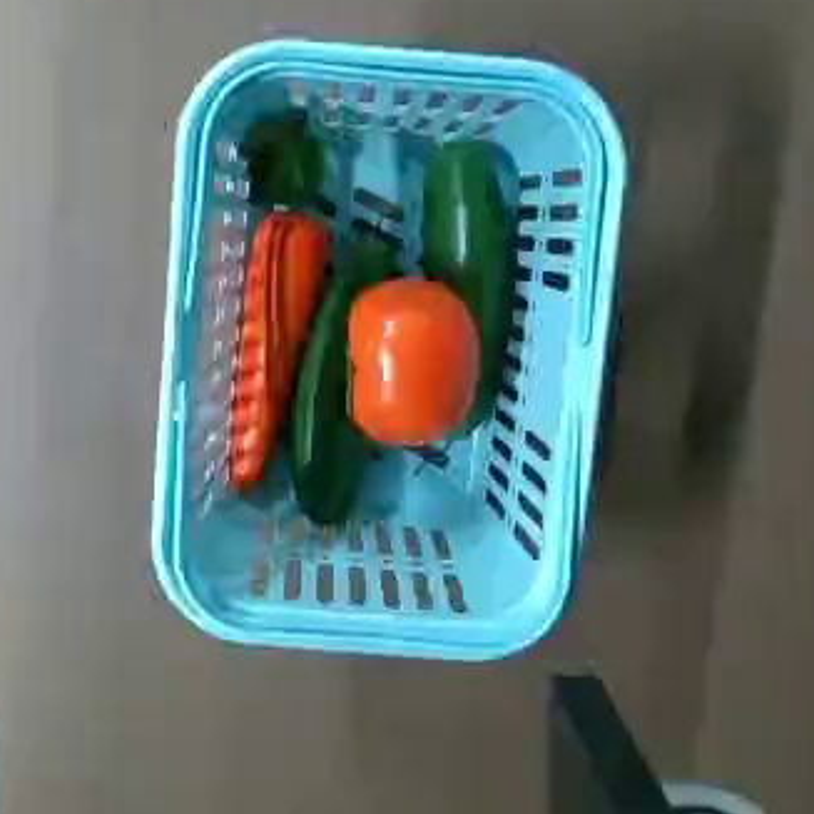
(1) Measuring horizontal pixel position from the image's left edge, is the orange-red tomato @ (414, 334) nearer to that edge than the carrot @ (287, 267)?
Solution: no
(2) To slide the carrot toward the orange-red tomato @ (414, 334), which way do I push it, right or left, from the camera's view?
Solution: right
